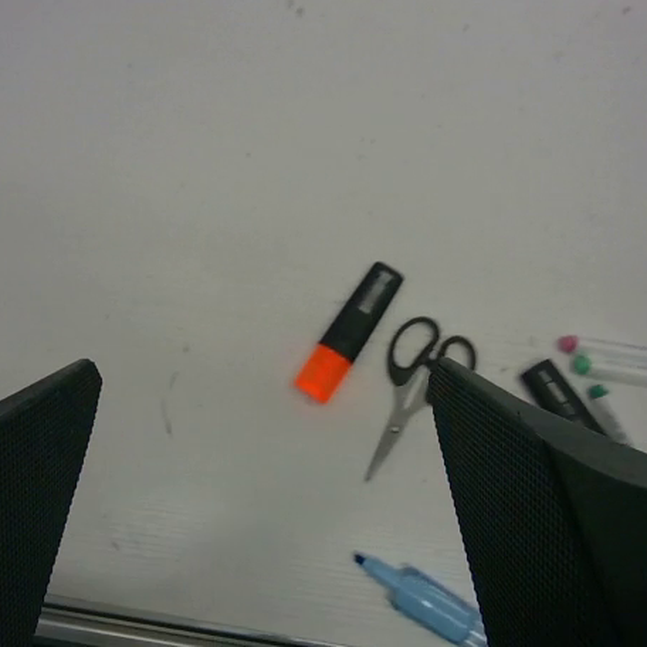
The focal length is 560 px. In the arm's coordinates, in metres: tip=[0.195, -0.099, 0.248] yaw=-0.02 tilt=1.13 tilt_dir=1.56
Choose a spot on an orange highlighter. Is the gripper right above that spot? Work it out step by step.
Orange highlighter: pixel (348, 332)
Going straight down, the gripper lands at: (278, 447)
Offset right in the picture ≈ 0.047 m
Offset up in the picture ≈ 0.073 m
Picture right, in the arm's axes = (cos(yaw), sin(yaw)) = (cos(-0.02), sin(-0.02)) = (1.000, -0.020)
Picture up, in the arm's axes = (-sin(yaw), cos(yaw)) = (0.020, 1.000)
Move = offset right × picture right + offset up × picture up = 0.047 × (1.000, -0.020) + 0.073 × (0.020, 1.000) = (0.048, 0.072) m
Target = tip + move = (0.195, -0.099) + (0.048, 0.072) = (0.243, -0.027) m
Distance to move = √(0.048² + 0.072²) = 0.087 m
Lined up (within 0.02 m)? 0.087 ≥ 0.02, so no
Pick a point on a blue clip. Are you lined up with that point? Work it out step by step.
Blue clip: pixel (429, 602)
Going straight down, the gripper lands at: (278, 447)
Offset right in the picture ≈ 0.092 m
Offset up in the picture ≈ -0.093 m
Picture right, in the arm's axes = (cos(yaw), sin(yaw)) = (cos(-0.02), sin(-0.02)) = (1.000, -0.020)
Picture up, in the arm's axes = (-sin(yaw), cos(yaw)) = (0.020, 1.000)
Move = offset right × picture right + offset up × picture up = 0.092 × (1.000, -0.020) + (-0.093) × (0.020, 1.000) = (0.090, -0.095) m
Target = tip + move = (0.195, -0.099) + (0.090, -0.095) = (0.285, -0.194) m
Distance to move = √(0.090² + (-0.095)²) = 0.131 m
Lined up (within 0.02 m)? 0.131 ≥ 0.02, so no
